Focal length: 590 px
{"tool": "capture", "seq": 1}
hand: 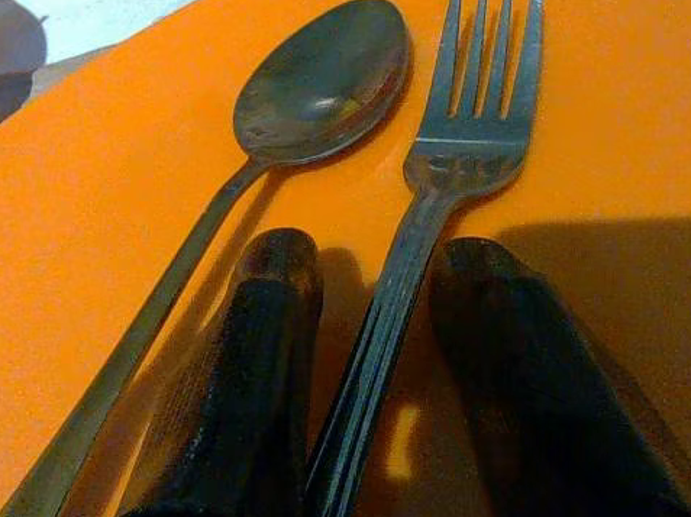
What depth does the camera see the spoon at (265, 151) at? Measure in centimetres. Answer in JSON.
{"answer_cm": 13.3}
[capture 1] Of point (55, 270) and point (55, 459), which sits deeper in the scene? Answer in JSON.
{"answer": "point (55, 270)"}
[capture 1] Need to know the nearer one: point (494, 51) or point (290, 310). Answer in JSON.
{"answer": "point (290, 310)"}
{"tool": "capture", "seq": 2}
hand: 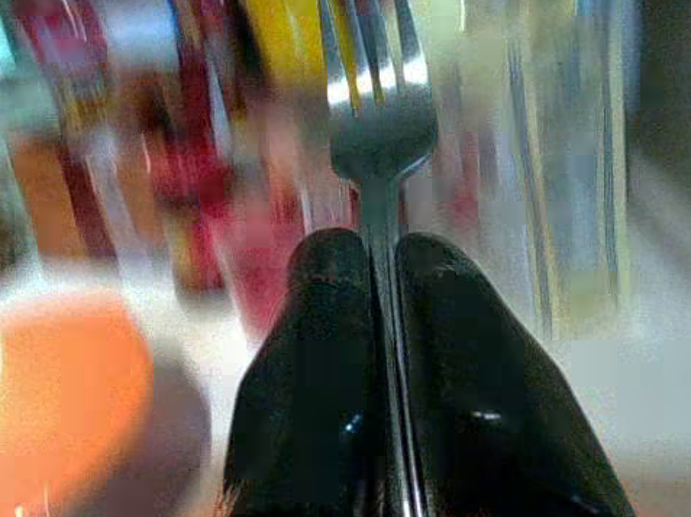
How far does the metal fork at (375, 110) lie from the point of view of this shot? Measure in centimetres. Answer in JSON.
{"answer_cm": 12.2}
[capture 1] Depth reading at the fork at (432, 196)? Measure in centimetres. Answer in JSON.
{"answer_cm": 11.5}
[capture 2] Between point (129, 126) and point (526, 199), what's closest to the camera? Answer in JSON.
{"answer": "point (526, 199)"}
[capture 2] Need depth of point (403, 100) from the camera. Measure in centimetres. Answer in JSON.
{"answer_cm": 12.1}
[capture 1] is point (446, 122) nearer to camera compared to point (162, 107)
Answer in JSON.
{"answer": true}
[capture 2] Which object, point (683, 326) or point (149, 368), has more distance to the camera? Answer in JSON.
{"answer": "point (683, 326)"}
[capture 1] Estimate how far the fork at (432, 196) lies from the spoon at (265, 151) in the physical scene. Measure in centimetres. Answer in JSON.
{"answer_cm": 4.1}
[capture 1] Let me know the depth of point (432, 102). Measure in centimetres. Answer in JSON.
{"answer_cm": 12.9}
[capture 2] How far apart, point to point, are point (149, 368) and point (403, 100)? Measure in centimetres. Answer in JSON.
{"answer_cm": 20.5}
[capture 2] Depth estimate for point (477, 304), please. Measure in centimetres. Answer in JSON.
{"answer_cm": 7.2}
